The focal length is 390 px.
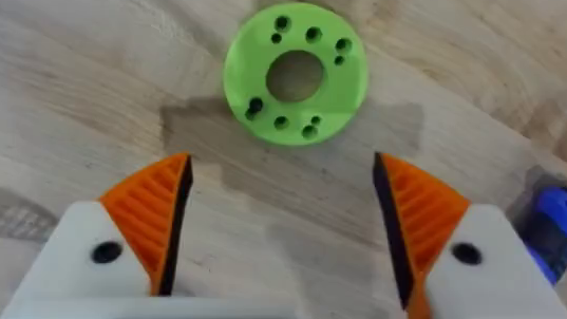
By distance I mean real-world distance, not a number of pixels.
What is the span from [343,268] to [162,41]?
0.23 m

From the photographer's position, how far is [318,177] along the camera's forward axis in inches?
11.31

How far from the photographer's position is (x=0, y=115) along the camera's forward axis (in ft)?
0.81

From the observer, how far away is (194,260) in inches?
12.19

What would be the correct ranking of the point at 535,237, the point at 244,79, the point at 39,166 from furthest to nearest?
1. the point at 535,237
2. the point at 39,166
3. the point at 244,79

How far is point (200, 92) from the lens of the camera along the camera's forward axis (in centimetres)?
25.1

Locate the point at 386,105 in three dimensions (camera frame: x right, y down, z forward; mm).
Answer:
(72, -38, 267)

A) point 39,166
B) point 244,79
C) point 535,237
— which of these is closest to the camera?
point 244,79

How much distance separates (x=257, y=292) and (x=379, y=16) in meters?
0.24

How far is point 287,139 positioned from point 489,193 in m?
0.18

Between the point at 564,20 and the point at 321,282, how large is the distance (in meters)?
0.26

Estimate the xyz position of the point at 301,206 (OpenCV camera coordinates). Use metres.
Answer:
(0.014, 0.036, 0.297)

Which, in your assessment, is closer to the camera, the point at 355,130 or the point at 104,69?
the point at 104,69

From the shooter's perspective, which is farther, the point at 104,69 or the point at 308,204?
the point at 308,204

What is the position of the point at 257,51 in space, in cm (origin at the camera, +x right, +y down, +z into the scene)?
(-1.5, -6.3, 22.3)

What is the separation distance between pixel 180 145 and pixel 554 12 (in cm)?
26.3

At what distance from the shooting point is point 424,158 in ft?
0.95

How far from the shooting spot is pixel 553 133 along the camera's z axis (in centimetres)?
29.0

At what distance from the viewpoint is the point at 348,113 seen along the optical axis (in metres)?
0.24

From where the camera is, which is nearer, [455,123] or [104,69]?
[104,69]

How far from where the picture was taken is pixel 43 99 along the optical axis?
24.4 centimetres

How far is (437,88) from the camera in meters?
0.27

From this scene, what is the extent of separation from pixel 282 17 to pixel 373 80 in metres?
0.08
